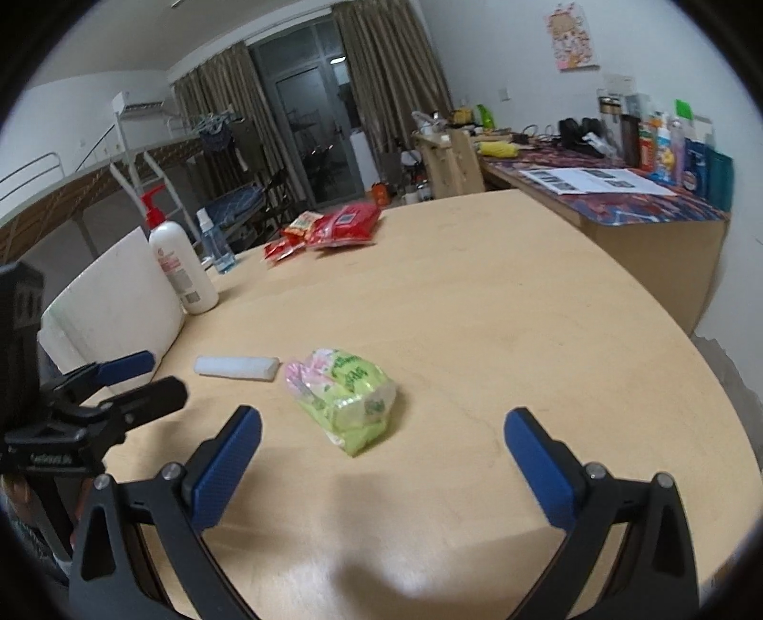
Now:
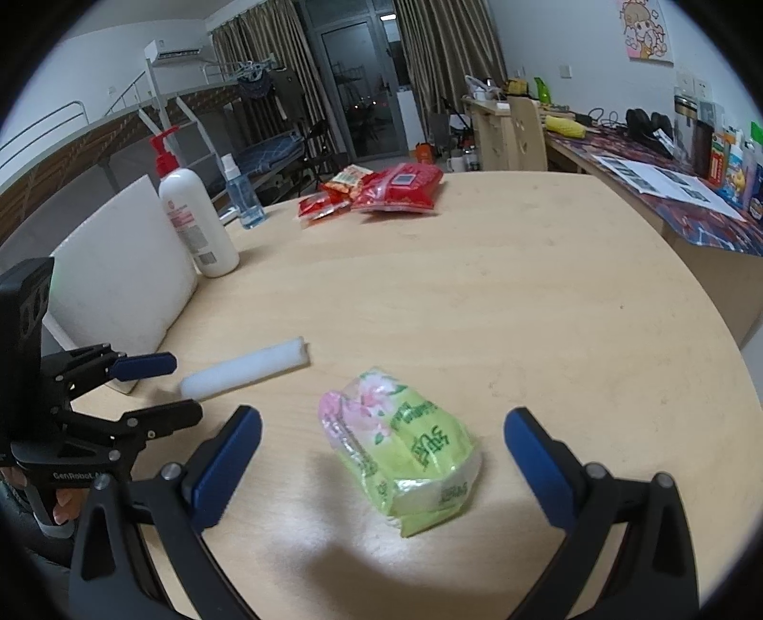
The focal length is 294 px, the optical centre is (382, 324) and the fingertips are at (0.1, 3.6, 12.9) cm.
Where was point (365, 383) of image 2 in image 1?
[315, 355]
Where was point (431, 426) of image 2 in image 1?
[355, 366]
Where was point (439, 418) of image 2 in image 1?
[362, 363]
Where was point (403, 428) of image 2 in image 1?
[338, 372]
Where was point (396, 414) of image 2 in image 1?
[334, 364]
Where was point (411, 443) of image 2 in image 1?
[344, 381]
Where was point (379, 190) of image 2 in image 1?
[326, 230]
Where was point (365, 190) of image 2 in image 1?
[315, 231]
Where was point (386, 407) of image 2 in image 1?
[328, 364]
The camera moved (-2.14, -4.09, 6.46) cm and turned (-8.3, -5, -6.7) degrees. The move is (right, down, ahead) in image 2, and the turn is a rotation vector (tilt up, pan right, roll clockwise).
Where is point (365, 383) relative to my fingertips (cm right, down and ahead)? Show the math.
In image 1: (315, 355)
Lens distortion: small
Without the rotation = (315, 355) rotated by (8.3, 5, 6.7) degrees = (341, 306)
Shift in y = 306 - 383 = -77 px
Pixels from centre = 306 - 324 = -18 px
Depth = (focal length * move down - pixels from centre * move ahead) / shift = (294 * (-4.09) - (-18) * 6.46) / (-77) = (-1202.46 - (-116.28)) / (-77) = -1086.18 / (-77) = 14.1 cm
Right of the camera = (x - centre x) * depth / focal length = (365 - 382) * 14.1 / 294 = -0.8 cm
Down from the camera = (y - centre y) * depth / focal length = (383 - 324) * 14.1 / 294 = 2.8 cm
From the fingertips = (right, down, depth) - fingertips = (-0.8, 2.8, 14.1) - (0.1, 3.6, 12.9) = (-0.9, -0.8, 1.2) cm
Is that point where the fingertips would close? maybe
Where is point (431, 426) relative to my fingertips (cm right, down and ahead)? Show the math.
In image 1: (355, 366)
Lens distortion: small
Without the rotation = (355, 366) rotated by (8.3, 5, 6.7) degrees = (379, 321)
Shift in y = 321 - 426 = -105 px
Pixels from centre = 321 - 324 = -3 px
Depth = (focal length * move down - pixels from centre * move ahead) / shift = (294 * (-4.09) - (-3) * 6.46) / (-105) = (-1202.46 - (-19.38)) / (-105) = -1183.08 / (-105) = 11.3 cm
Right of the camera ~ 2.0 cm
Down from the camera ~ 4.1 cm
From the fingertips = (right, down, depth) - fingertips = (2.0, 4.1, 11.3) - (0.1, 3.6, 12.9) = (1.9, 0.5, -1.6) cm
Is that point where the fingertips would close? yes
